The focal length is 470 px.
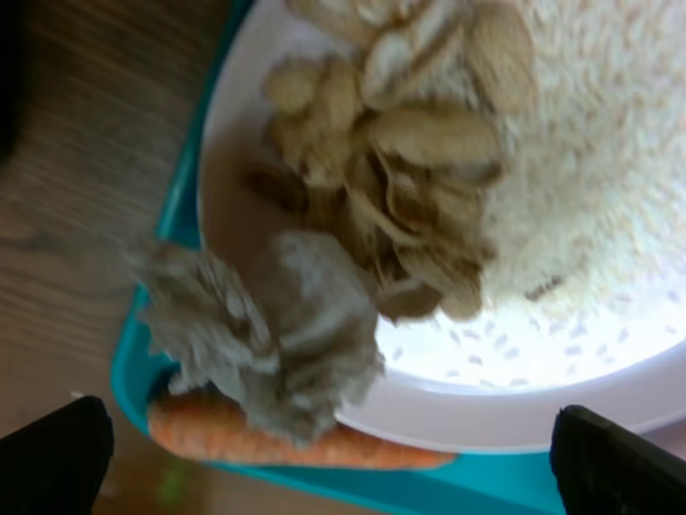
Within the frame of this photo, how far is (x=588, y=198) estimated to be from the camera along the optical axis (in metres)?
0.120

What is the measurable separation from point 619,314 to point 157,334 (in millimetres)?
146

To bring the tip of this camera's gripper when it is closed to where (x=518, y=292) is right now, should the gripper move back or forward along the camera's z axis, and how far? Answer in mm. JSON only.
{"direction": "forward", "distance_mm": 48}

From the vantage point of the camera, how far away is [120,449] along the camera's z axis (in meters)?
0.222

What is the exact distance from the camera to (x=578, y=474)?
0.285ft

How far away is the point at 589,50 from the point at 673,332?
11.0 cm

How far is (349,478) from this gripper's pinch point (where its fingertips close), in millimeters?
142

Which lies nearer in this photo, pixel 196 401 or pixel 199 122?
pixel 199 122

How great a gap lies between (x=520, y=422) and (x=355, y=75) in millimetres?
143

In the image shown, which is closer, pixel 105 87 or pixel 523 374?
pixel 105 87

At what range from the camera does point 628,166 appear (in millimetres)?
117

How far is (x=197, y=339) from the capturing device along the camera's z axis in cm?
9.7

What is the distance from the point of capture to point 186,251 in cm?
9.6

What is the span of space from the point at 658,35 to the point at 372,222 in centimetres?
7.6

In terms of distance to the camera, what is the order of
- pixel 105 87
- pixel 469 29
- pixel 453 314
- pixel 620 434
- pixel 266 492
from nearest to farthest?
pixel 620 434
pixel 469 29
pixel 105 87
pixel 453 314
pixel 266 492

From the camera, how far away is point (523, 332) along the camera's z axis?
0.163m

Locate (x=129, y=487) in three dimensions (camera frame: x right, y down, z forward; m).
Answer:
(-0.113, 0.122, 0.242)

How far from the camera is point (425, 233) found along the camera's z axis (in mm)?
111

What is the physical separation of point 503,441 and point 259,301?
0.121 m

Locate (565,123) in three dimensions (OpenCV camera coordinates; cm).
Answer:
(5.2, -3.1, 10.9)

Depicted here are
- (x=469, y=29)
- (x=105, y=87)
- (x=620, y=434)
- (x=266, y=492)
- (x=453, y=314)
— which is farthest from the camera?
(x=266, y=492)

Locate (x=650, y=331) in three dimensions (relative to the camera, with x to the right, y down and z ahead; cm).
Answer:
(10.7, 2.6, 16.2)

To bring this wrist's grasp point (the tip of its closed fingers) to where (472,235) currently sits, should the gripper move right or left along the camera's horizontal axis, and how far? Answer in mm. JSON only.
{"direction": "right", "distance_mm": 37}

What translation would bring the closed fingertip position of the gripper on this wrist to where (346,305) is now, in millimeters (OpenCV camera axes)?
(4, -23, 14)

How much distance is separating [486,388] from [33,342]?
178 millimetres

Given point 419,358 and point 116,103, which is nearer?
point 116,103

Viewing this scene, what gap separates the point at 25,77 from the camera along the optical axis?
121 mm
